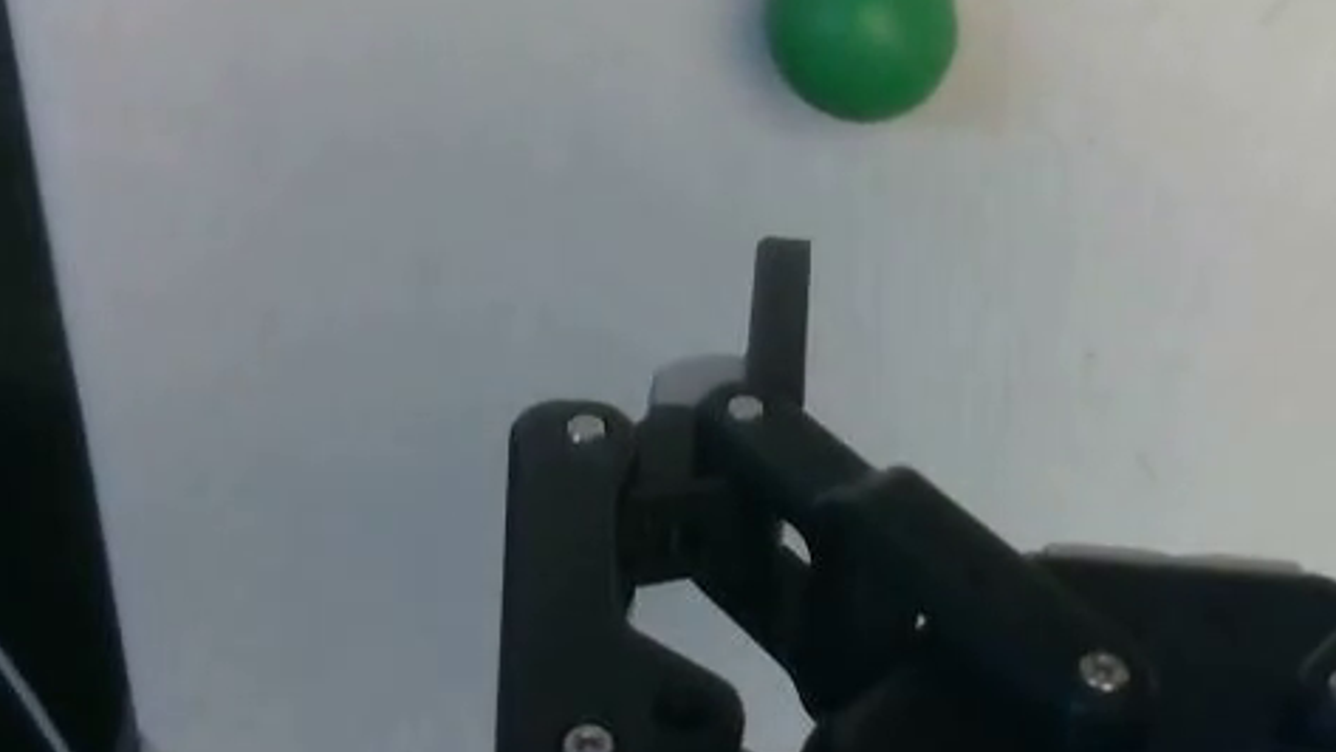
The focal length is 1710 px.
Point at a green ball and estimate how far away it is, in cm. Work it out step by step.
Location: (862, 24)
Endpoints: (766, 18), (956, 18)
Apparent size = 956 - 766 = 190 px
Real size ≈ 4.2 cm
Depth = focal length × real size / apparent size = 1710 × 4.2 / 190 = 37.8 cm
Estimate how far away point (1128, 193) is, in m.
0.430
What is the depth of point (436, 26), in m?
0.421
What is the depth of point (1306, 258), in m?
0.436
